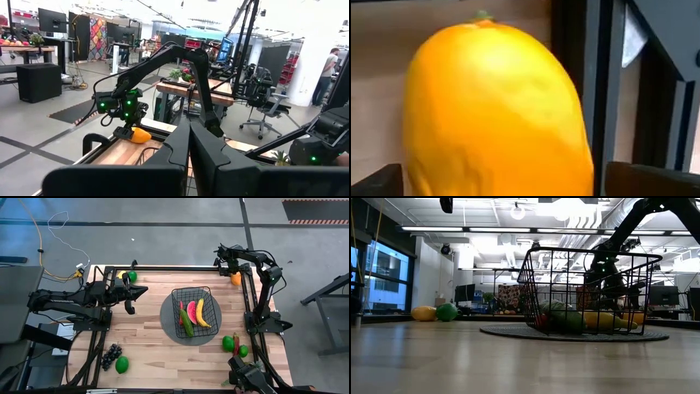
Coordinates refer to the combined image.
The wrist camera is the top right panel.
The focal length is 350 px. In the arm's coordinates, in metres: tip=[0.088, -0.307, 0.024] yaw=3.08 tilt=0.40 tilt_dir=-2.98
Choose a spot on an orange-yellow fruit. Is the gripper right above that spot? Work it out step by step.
Orange-yellow fruit: at (493, 159)
Where the gripper would land: (508, 174)
Gap right in the image: about -0.011 m
Gap up in the image: about 0.010 m
Image right, in the arm's axes = (cos(yaw), sin(yaw)) = (cos(3.08), sin(3.08)) = (-0.998, 0.062)
Image up, in the arm's axes = (-sin(yaw), cos(yaw)) = (-0.062, -0.998)
Move = gap right * image right + gap up * image up = -0.011 * (-0.998, 0.062) + 0.010 * (-0.062, -0.998) = (0.010, -0.011) m
Target = tip + move = (0.088, -0.307) + (0.010, -0.011) = (0.098, -0.318) m
Length of the move = sqrt(0.010^2 + (-0.011)^2) = 0.015 m
Lined up (within 0.02 m)? 0.015 < 0.02, so yes
